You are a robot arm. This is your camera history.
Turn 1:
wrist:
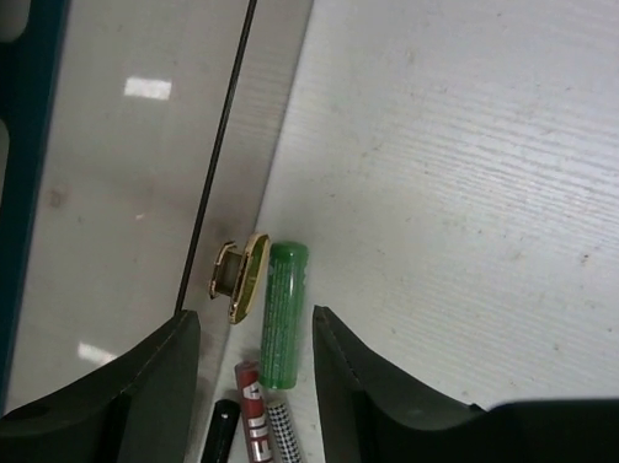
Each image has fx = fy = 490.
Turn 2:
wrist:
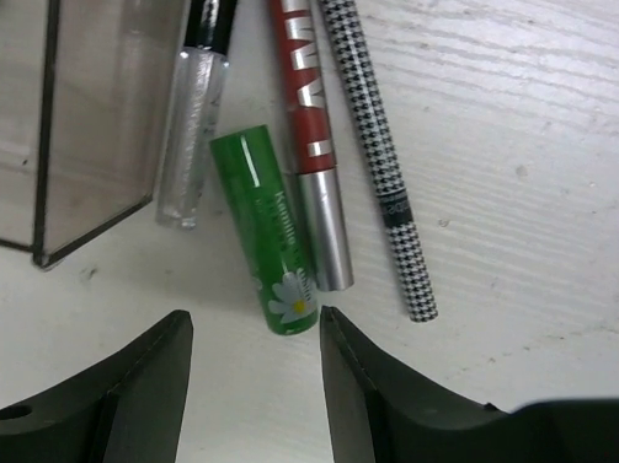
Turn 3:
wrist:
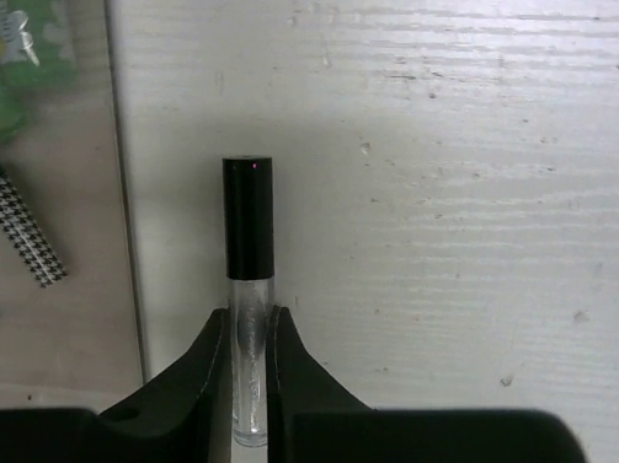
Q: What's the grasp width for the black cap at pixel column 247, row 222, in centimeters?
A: 1.2 centimeters.
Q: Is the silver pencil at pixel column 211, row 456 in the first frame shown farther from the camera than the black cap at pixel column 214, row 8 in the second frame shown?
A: Yes.
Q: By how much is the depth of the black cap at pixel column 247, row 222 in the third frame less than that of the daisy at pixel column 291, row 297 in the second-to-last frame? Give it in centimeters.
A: 2.6 centimeters.
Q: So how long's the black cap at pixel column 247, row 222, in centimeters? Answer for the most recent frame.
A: 3.3 centimeters.
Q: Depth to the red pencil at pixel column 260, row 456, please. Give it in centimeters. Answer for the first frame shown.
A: 24.0 centimeters.
